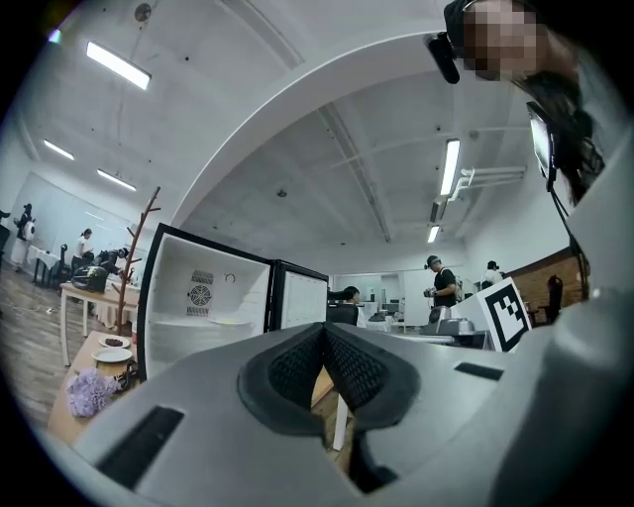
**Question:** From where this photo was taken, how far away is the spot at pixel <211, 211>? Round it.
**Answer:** It's about 363 cm away.

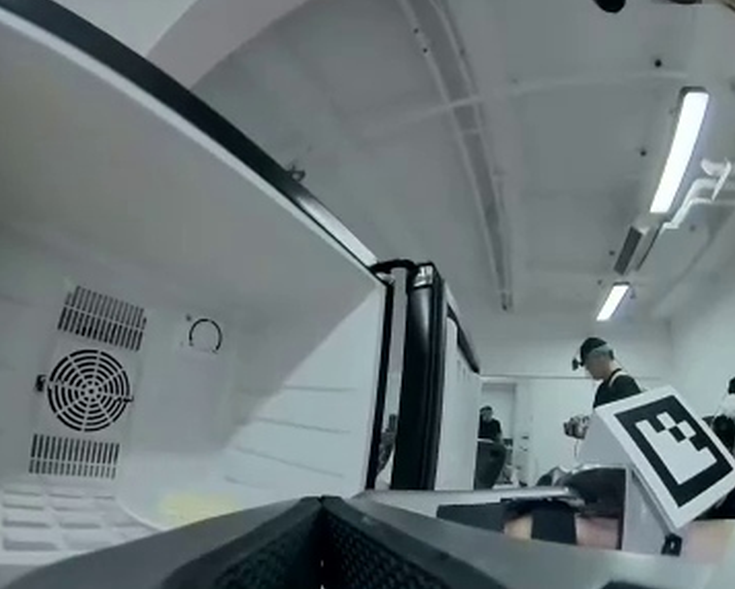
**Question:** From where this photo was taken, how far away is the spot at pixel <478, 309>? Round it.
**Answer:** It's about 547 cm away.

